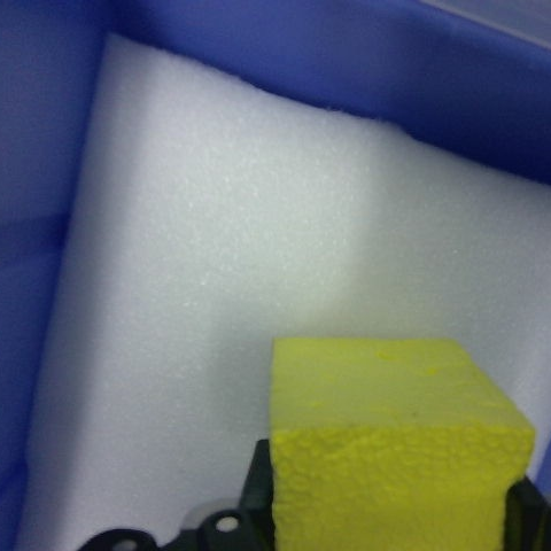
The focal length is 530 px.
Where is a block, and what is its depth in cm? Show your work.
Pixel: (400, 448)
Opposite edges: (271, 444), (533, 444)
Span in pixels = 533 - 271 = 262 px
Actual span ≈ 5.7 cm
Depth = focal length × actual span / span in pixels = 530 × 5.7 / 262 = 11.5 cm
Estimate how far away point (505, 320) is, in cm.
18.3
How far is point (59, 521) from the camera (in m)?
0.180
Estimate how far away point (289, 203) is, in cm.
16.9
